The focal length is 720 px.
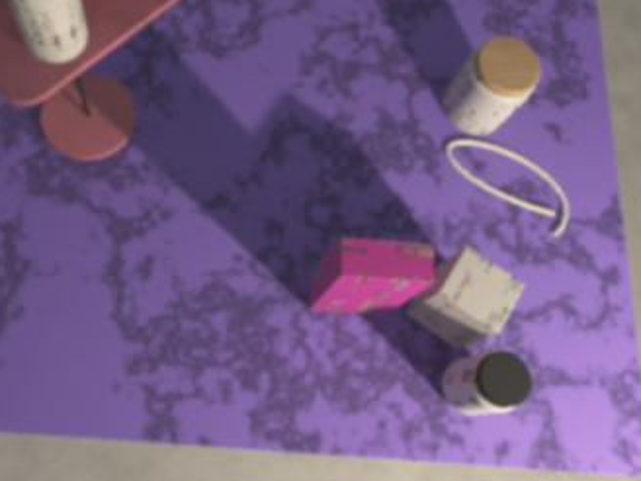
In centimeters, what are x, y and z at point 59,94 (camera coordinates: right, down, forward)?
(-33.2, -18.5, 88.3)

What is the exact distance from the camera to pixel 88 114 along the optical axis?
0.876 m

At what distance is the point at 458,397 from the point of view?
838mm

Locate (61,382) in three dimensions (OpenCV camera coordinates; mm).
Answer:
(-290, 157, 805)

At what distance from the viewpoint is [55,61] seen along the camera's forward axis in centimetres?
59.1

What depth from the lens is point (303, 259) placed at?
89.2 centimetres

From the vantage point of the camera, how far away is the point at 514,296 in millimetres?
791

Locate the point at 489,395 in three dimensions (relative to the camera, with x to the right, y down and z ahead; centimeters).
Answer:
(17.2, 15.7, 77.2)

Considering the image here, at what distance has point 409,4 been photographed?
1019 mm

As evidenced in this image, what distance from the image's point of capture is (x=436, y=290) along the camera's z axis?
79.8 cm

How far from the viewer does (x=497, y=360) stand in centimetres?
78.3

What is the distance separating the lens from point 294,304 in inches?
34.46
